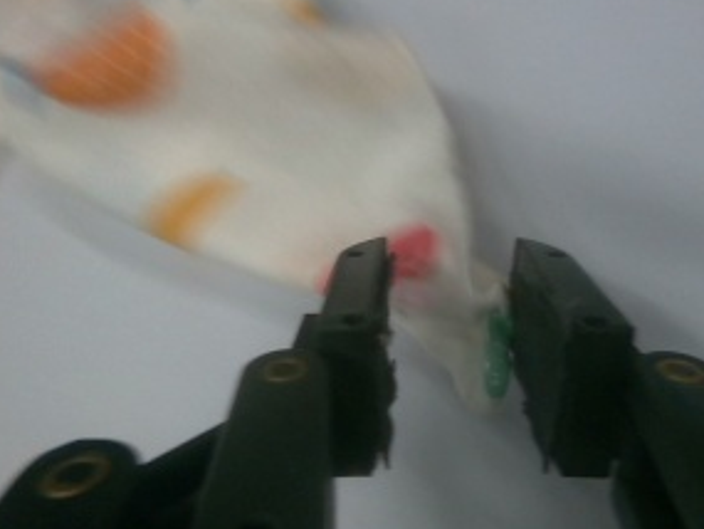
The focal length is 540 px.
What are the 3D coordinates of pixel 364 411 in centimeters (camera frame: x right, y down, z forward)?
(0.2, 2.1, 7.6)

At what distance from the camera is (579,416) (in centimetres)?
7.3

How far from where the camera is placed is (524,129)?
14.6cm

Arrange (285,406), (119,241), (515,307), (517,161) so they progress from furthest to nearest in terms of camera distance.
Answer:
(119,241)
(517,161)
(515,307)
(285,406)

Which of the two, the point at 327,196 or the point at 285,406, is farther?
the point at 327,196

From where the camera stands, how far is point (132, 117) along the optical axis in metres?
0.178

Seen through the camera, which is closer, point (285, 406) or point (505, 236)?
point (285, 406)

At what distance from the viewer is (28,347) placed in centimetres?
16.4

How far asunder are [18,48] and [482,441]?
0.211 metres

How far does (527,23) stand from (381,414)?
13.6 cm

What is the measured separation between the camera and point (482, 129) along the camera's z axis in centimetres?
15.0

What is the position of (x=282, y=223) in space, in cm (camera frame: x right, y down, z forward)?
(-1.8, -1.1, 14.3)

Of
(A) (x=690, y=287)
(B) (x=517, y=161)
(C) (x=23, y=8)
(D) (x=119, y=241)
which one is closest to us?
(A) (x=690, y=287)

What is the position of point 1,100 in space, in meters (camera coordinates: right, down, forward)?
(-0.121, -0.057, 0.195)

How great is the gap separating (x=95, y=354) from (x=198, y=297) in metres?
0.033

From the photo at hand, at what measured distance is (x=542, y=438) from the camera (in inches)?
3.07

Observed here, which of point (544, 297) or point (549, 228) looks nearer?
point (544, 297)

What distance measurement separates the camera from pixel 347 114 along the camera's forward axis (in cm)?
15.6

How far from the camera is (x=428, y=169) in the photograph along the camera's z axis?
13.1 centimetres

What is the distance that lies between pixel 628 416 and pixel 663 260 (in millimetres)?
67

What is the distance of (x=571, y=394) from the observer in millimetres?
72

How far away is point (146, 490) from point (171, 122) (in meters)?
0.134
